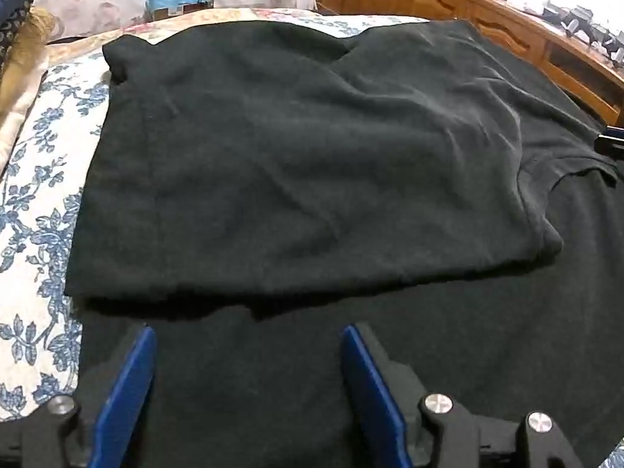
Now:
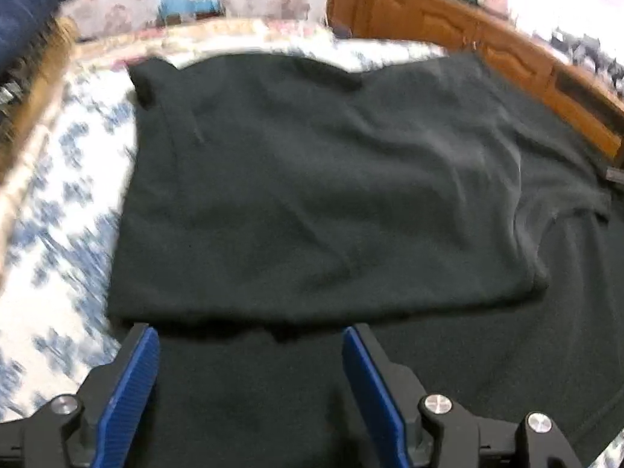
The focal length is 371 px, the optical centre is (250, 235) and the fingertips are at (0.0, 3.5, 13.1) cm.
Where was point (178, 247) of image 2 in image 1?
[145, 219]
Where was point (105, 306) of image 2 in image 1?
[65, 286]
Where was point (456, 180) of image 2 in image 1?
[452, 140]
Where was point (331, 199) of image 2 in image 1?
[315, 164]
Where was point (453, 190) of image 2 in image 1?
[449, 150]
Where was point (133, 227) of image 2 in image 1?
[96, 201]
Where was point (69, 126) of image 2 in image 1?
[44, 111]
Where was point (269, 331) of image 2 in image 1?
[247, 306]
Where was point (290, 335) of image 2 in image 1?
[270, 310]
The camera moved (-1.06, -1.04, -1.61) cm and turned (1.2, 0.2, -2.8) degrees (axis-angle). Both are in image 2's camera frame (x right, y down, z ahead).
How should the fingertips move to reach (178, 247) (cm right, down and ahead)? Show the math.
In image 1: (145, 219)
Lens distortion: small
With the camera's turn undone = (145, 219) rotated by (-1.2, -0.2, 2.8) degrees = (144, 222)
Shift in x = 144 - 178 = -34 px
Pixels from centre = 144 - 250 = -106 px
Depth = (focal length * move right - pixels from centre * move ahead) / shift = (371 * (-1.06) - (-106) * (-1.61)) / (-34) = (-393.26 - 170.66) / (-34) = -563.92 / (-34) = 16.6 cm
Right of the camera = (x - centre x) * depth / focal length = (178 - 250) * 16.6 / 371 = -3.2 cm
Down from the camera = (y - centre y) * depth / focal length = (247 - 235) * 16.6 / 371 = 0.5 cm
Offset = (right, down, depth) - fingertips = (-3.2, 0.5, 16.6) - (0.0, 3.5, 13.1) = (-3.2, -3.0, 3.5) cm
If I closed now, would that point be between the fingertips? no
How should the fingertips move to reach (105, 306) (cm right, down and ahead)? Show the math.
In image 1: (65, 286)
Lens distortion: too large to triangulate
Depth: about 14.4 cm
Right of the camera: about -6.1 cm
Down from the camera: about 3.0 cm
Offset = (right, down, depth) - fingertips = (-6.1, 3.0, 14.4) - (0.0, 3.5, 13.1) = (-6.1, -0.5, 1.3) cm
If I closed now, would that point be between the fingertips? no
